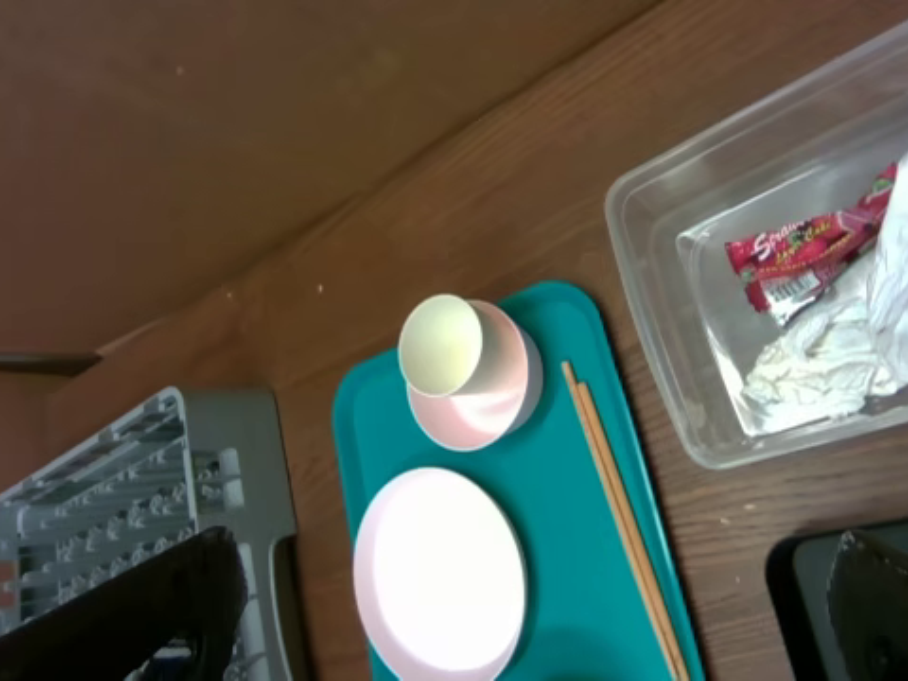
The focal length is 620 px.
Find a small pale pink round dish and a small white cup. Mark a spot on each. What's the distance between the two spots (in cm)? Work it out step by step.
Small pale pink round dish: pixel (466, 422), depth ≈ 49.1 cm
Small white cup: pixel (449, 347), depth ≈ 45.7 cm
Offset across the image ≈ 6.2 cm
Depth offset = 49.1 − 45.7 = 3.4 cm
Straight-line distance = √(offset across the image² + depth offset²) = √(6.2² + 3.4²) = 7.1 cm
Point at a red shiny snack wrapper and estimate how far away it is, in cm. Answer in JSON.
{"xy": [793, 258], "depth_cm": 38.0}
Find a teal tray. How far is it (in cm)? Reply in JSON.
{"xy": [587, 632], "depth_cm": 46.3}
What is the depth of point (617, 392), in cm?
47.0
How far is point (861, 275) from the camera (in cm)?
38.6
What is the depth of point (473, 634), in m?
0.51
